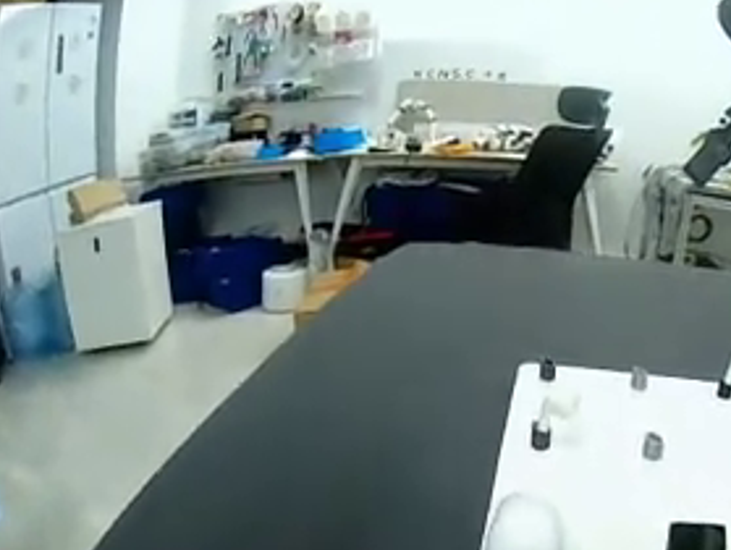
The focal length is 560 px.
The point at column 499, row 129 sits 2.81 meters from the camera.
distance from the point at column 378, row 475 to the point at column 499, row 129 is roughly 2.76 meters
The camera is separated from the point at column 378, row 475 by 0.27 meters.
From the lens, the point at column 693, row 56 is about 2.49 meters away.
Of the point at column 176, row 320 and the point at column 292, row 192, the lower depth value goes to the point at column 176, row 320.
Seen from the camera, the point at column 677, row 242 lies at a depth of 2.10 meters.
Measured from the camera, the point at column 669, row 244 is 2.23 meters away.
